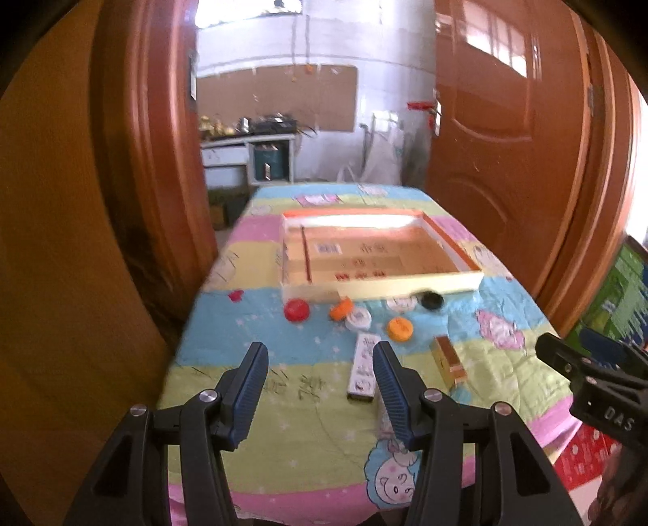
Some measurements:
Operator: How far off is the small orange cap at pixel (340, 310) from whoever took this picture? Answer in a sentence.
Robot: The depth is 278 millimetres.
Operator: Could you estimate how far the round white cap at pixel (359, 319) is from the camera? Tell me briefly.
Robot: Estimated at 279 millimetres.
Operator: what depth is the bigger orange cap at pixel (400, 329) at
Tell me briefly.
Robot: Roughly 267 millimetres from the viewpoint.
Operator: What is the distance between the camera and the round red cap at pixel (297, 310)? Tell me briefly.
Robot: Depth: 286 millimetres.
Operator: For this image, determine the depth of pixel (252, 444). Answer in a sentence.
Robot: Pixel (252, 444) sits about 171 millimetres away.
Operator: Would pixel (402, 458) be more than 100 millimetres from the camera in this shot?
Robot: yep
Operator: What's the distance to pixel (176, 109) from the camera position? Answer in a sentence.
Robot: That's 204 millimetres.
